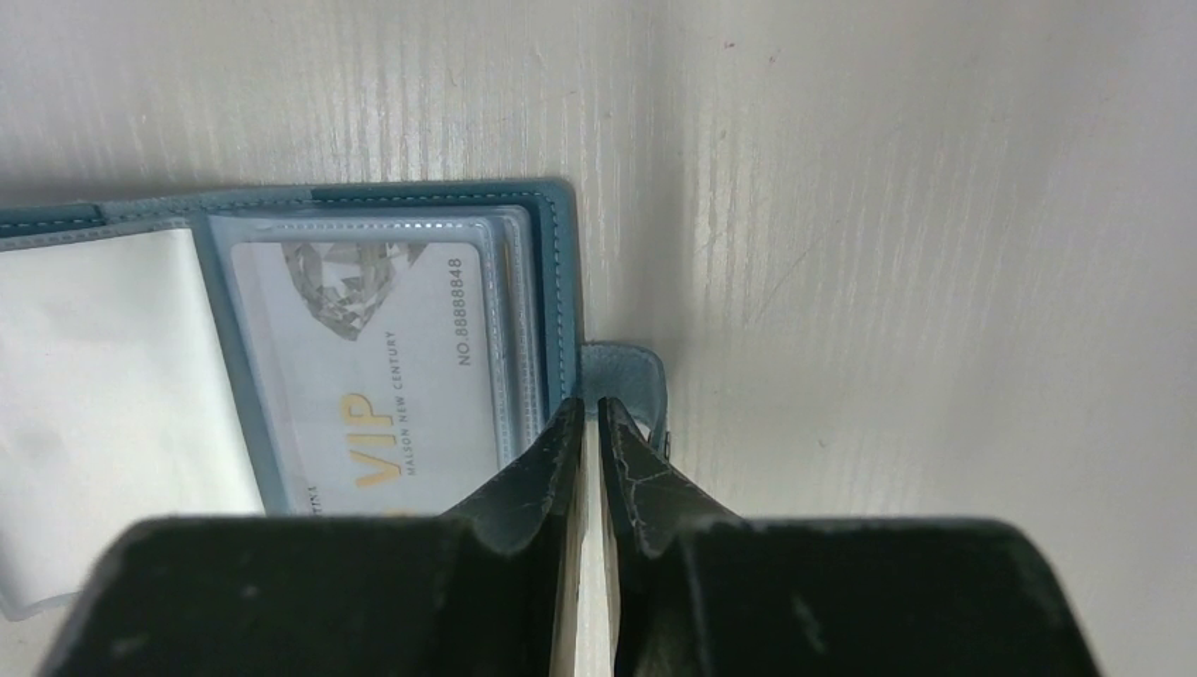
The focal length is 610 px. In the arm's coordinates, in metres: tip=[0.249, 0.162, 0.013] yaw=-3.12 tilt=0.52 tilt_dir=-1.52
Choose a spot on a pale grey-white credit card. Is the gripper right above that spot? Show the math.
Pale grey-white credit card: pixel (363, 310)
Going straight down, the gripper lands at: (590, 392)
Offset right in the image ≈ -0.048 m
Offset up in the image ≈ 0.028 m
Image right, in the arm's axes = (cos(yaw), sin(yaw)) = (cos(-3.12), sin(-3.12)) = (-1.000, -0.022)
Image up, in the arm's axes = (-sin(yaw), cos(yaw)) = (0.022, -1.000)
Move = offset right · image right + offset up · image up = -0.048 · (-1.000, -0.022) + 0.028 · (0.022, -1.000) = (0.049, -0.027) m
New position = tip + move = (0.249, 0.162) + (0.049, -0.027) = (0.298, 0.135) m
Distance to move = √(0.049² + (-0.027)²) = 0.056 m
Lined up (within 0.02 m)? 0.056 ≥ 0.02, so no
